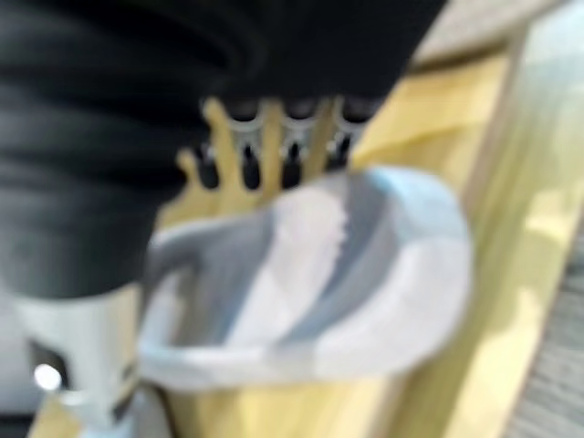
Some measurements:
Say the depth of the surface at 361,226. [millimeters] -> 132 millimeters
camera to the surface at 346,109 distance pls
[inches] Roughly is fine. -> 4 inches
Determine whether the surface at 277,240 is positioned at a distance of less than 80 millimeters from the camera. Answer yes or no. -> no
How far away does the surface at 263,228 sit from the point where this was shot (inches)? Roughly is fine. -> 6 inches
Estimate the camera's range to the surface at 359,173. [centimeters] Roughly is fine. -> 14 centimeters
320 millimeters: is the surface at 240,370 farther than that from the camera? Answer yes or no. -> no
